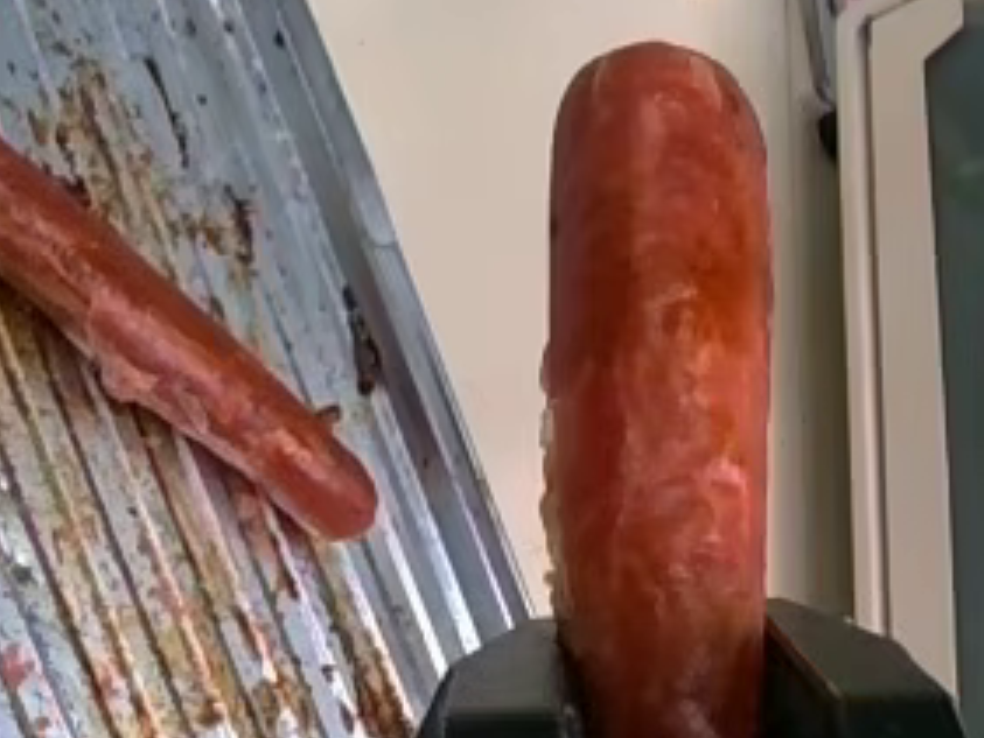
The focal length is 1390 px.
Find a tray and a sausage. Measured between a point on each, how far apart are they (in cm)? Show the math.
Tray: pixel (103, 711), depth ≈ 21.4 cm
Sausage: pixel (166, 358), depth ≈ 21.7 cm
Gap across the image ≈ 5.6 cm
Depth gap = 21.7 - 21.4 = 0.3 cm
Straight-line distance = sqrt(gap across the image^2 + depth gap^2) = sqrt(5.6^2 + 0.3^2) = 5.6 cm
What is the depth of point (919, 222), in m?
0.369
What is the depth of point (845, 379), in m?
0.404
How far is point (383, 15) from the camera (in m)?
0.295
